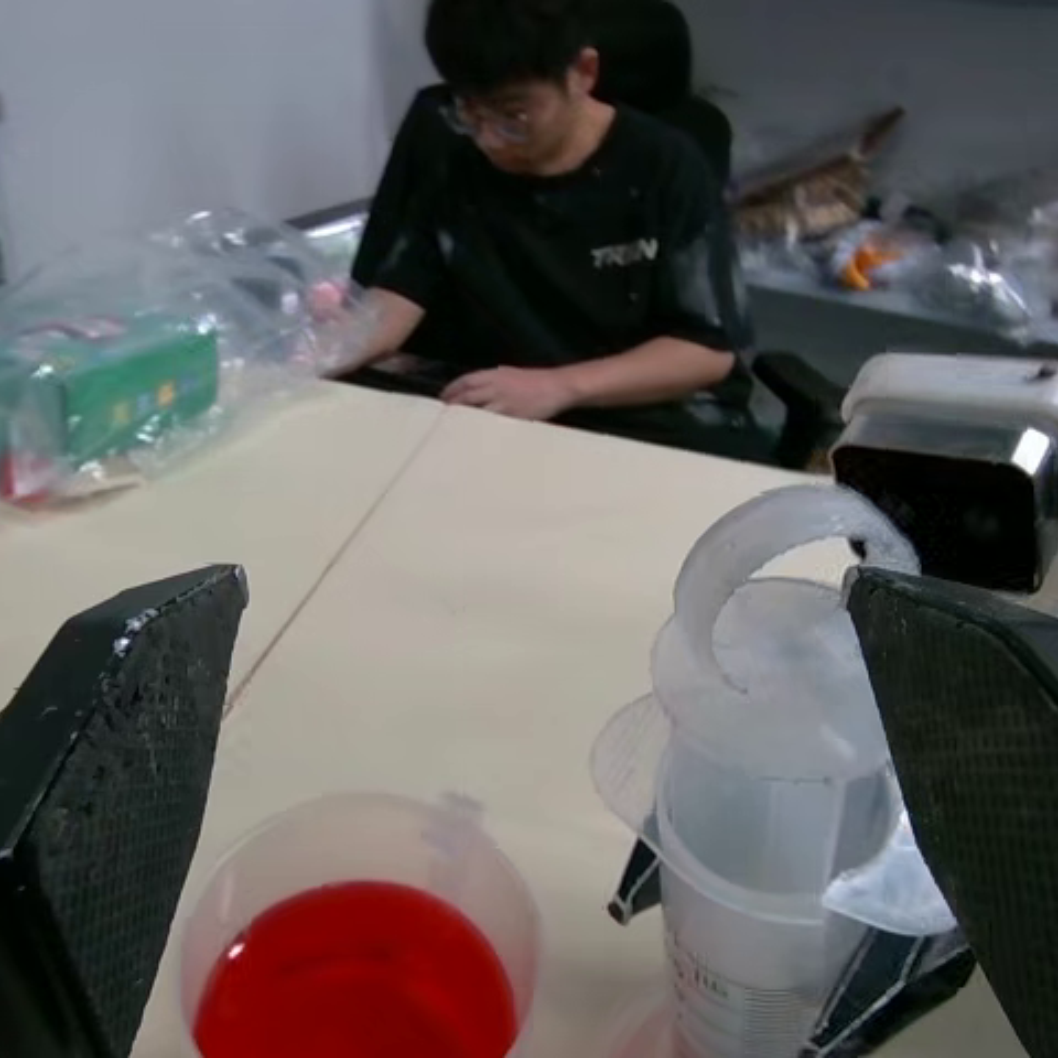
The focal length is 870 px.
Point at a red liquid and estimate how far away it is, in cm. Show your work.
Position in the image: (358, 968)
Endpoints: (214, 969), (503, 969)
Apparent size = 503 - 214 = 289 px
Actual size: about 7.9 cm
Distance = focal length * actual size / apparent size = 870 * 7.9 / 289 = 23.8 cm
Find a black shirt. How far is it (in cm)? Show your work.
Position in the image: (602, 258)
Endpoints: (386, 255), (729, 224)
Apparent size = sqrt((729 - 386)^2 + (255 - 224)^2) = 344 px
Actual size: about 44.2 cm
Distance = focal length * actual size / apparent size = 870 * 44.2 / 344 = 111.8 cm
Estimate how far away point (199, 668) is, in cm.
8.7
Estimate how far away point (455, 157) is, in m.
1.109
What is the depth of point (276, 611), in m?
0.477
